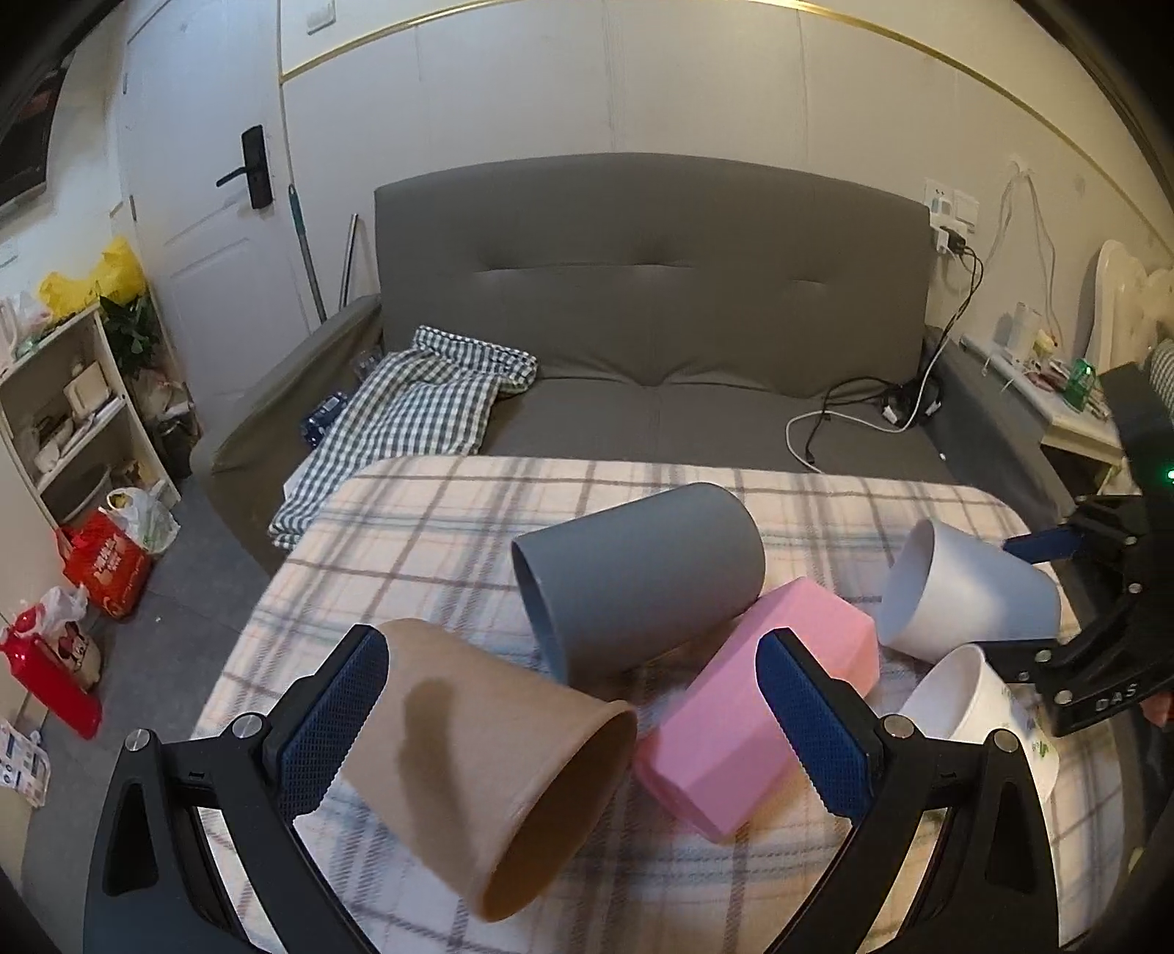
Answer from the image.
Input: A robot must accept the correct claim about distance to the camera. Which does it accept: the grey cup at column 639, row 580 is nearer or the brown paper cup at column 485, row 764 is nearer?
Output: the brown paper cup is nearer
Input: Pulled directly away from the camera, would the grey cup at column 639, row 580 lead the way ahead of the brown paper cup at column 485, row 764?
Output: yes
